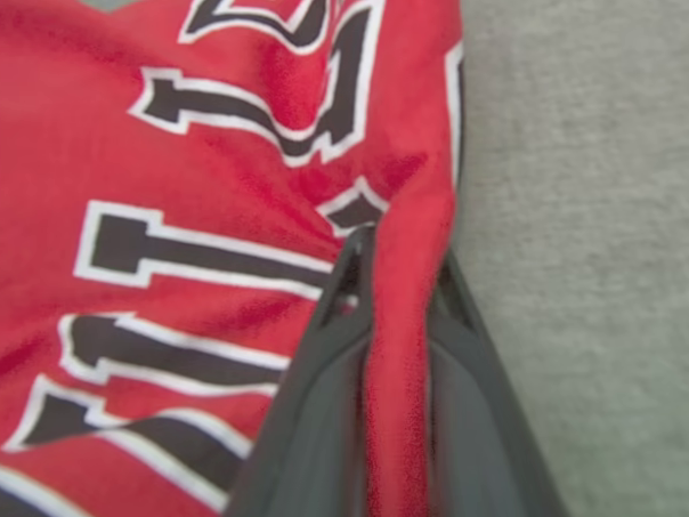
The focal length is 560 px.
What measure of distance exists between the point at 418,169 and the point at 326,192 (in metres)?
0.019

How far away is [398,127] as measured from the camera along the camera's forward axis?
0.089 m

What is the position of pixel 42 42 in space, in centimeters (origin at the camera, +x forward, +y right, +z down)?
(13.4, -7.1, -5.1)

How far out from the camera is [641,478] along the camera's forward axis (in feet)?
0.257

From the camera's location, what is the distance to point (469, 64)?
119mm

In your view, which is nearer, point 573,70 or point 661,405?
point 661,405

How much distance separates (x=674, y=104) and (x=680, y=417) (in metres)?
0.059

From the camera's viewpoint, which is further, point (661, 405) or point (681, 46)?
point (681, 46)

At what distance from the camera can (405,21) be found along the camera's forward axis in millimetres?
91

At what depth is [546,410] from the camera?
0.085 m

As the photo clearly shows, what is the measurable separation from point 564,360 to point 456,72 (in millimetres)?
50

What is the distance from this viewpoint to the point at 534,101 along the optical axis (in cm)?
11.0

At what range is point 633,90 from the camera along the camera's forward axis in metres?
0.105

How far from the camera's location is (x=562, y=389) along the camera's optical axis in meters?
0.086

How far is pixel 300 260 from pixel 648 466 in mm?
63

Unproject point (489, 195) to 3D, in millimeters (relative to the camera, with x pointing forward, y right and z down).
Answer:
(103, 27, -12)

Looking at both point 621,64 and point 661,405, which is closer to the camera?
point 661,405

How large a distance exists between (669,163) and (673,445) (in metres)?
0.049

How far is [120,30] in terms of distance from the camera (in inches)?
4.98

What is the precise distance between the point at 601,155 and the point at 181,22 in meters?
0.096

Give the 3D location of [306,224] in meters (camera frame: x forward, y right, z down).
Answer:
(0.102, -0.007, -0.006)
